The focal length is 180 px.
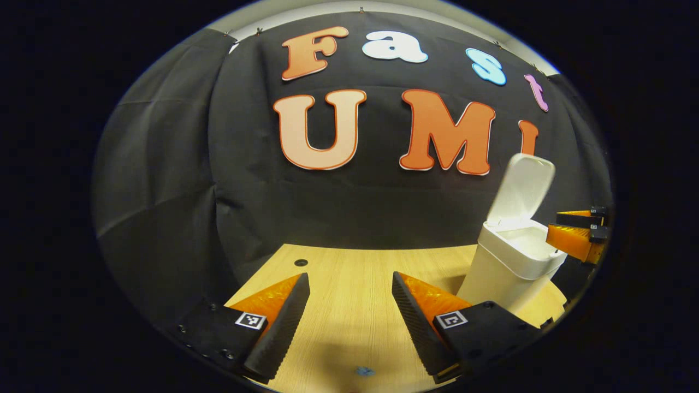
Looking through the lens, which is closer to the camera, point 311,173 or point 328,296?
point 328,296

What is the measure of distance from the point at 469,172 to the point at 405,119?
0.291 meters

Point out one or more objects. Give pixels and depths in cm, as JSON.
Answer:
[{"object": "counter", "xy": [349, 316], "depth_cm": 30.3}]

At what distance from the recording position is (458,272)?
15.91 inches

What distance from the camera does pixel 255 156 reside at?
53.7 centimetres

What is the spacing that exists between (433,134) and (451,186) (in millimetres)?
203

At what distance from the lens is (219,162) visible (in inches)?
19.85

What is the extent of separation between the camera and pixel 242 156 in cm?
53.4

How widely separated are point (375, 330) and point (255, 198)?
1.943ft

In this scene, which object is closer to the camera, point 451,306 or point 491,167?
point 451,306

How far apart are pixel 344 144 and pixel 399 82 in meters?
0.305

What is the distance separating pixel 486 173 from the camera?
47.9cm

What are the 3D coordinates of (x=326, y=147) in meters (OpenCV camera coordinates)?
(-0.069, -0.186, 0.516)

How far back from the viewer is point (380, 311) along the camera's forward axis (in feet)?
1.037

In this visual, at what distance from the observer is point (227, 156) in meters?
0.517

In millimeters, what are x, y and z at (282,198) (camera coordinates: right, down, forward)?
(-234, -6, 578)

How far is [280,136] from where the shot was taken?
0.514 m

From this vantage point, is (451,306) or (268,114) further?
(268,114)
